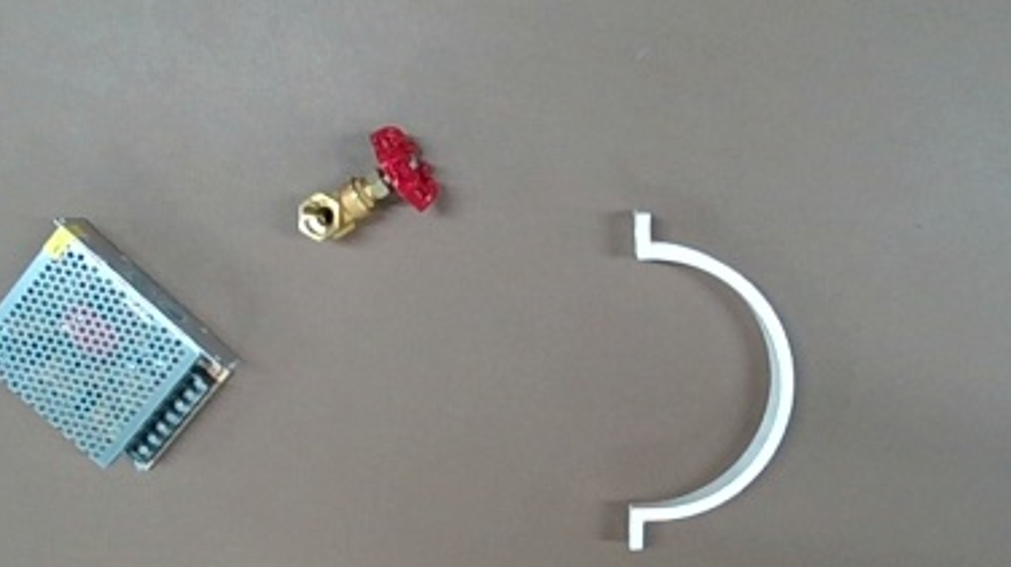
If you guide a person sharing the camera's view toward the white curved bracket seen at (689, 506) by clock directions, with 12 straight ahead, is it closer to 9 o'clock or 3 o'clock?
3 o'clock.
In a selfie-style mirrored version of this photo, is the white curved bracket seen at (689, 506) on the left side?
Yes.
